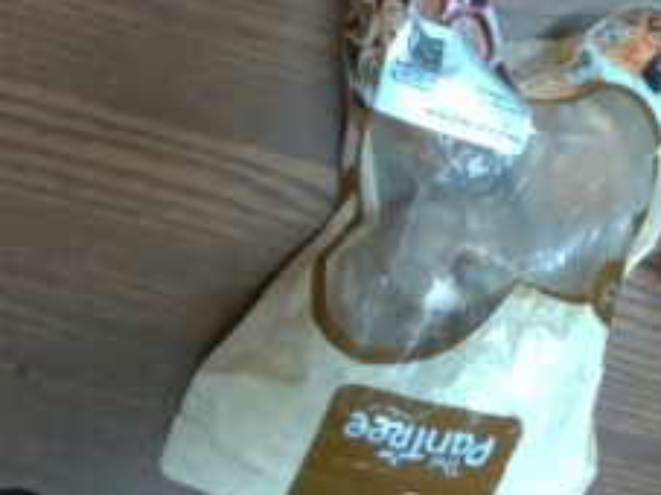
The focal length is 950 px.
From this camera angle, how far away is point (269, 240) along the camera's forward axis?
35.1 cm

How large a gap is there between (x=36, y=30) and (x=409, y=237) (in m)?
0.147

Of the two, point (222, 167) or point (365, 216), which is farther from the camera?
point (222, 167)

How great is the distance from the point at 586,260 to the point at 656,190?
0.117 ft

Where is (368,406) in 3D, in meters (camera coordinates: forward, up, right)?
(0.315, -0.052, 0.013)

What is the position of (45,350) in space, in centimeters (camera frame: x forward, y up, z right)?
(35.7, -3.6, -9.7)

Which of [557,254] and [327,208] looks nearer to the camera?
[557,254]

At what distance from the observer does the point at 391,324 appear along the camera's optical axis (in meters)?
0.316

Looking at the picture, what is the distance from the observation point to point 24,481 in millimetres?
363

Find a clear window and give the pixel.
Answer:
[438,336]

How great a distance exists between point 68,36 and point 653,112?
0.661 ft

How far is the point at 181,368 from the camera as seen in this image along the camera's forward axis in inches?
14.05

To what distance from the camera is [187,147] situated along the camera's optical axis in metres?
0.348

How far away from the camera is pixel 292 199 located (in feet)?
1.145

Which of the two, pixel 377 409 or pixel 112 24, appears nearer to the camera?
pixel 377 409

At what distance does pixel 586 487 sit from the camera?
0.348 metres

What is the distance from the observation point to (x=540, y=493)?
34.1 centimetres

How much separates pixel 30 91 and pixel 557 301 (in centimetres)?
19.5
